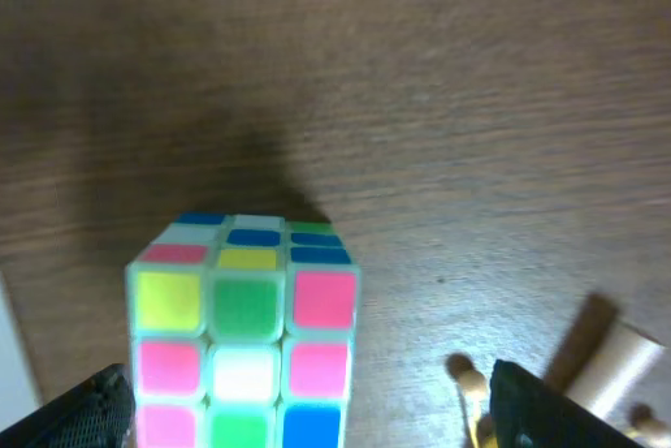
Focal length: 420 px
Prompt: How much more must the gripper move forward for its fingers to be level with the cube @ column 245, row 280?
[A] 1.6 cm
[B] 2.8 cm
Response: [A] 1.6 cm

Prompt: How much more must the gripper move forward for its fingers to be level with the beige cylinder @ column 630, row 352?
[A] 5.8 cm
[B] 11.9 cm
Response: [A] 5.8 cm

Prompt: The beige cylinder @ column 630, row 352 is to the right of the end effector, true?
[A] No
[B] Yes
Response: [B] Yes

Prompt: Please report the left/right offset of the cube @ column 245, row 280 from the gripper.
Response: 1.3 cm left

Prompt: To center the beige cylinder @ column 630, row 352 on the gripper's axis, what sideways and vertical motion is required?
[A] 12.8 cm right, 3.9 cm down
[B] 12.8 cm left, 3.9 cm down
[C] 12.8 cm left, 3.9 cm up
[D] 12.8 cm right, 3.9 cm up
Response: [A] 12.8 cm right, 3.9 cm down

